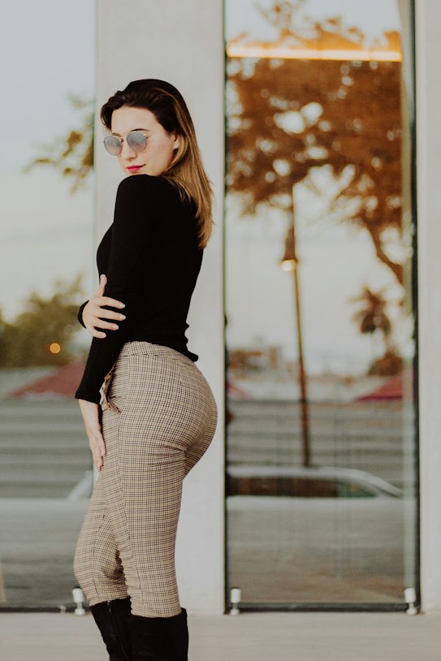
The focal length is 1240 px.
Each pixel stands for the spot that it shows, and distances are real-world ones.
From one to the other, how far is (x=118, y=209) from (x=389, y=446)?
349 centimetres

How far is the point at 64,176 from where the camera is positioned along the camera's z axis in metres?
6.21

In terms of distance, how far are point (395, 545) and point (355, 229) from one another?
62.5 inches

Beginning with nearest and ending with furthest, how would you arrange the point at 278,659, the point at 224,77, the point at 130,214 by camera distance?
the point at 130,214, the point at 278,659, the point at 224,77

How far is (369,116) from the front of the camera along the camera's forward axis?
6.32m

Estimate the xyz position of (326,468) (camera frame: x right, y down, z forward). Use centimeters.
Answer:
(52, 69, 622)

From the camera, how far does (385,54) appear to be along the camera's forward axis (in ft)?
20.6

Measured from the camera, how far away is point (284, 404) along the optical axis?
243 inches

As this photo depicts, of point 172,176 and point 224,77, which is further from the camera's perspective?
point 224,77

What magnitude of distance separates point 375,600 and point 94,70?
2.98m

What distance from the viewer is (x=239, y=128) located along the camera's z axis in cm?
623

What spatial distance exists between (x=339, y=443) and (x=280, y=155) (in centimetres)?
147

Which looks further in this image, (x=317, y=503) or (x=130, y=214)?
(x=317, y=503)

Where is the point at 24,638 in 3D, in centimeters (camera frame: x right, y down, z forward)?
(-85, 134, 536)

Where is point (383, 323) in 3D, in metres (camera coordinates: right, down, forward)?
(0.81, -0.03, 6.22)

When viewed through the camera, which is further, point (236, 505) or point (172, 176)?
point (236, 505)

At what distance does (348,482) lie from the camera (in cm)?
624

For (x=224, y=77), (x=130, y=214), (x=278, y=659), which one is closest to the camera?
(x=130, y=214)

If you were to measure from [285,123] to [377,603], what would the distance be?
2.43m

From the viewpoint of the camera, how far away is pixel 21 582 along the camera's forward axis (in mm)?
6092

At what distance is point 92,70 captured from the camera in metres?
6.19

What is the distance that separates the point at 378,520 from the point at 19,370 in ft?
6.37

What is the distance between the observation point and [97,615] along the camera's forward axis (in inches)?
122
